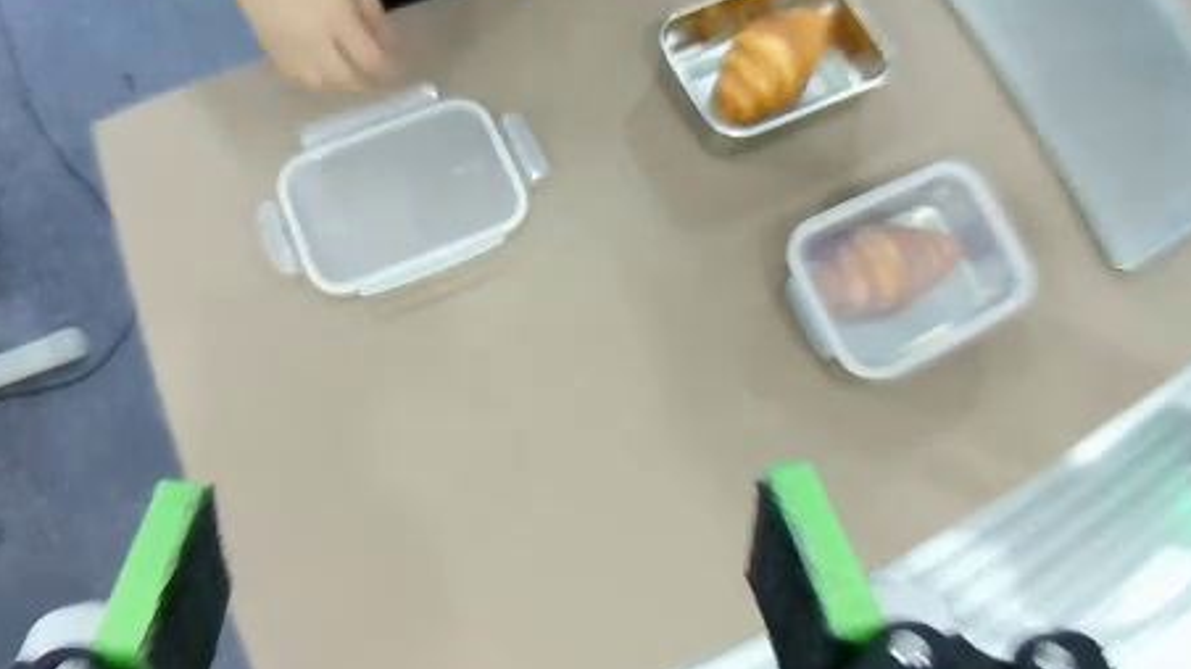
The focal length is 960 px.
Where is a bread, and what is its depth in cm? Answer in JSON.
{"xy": [773, 59], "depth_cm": 76.6}
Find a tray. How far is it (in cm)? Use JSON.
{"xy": [696, 35], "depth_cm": 81.1}
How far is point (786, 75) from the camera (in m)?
0.77
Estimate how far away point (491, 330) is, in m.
0.73
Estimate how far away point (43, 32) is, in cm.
190.1
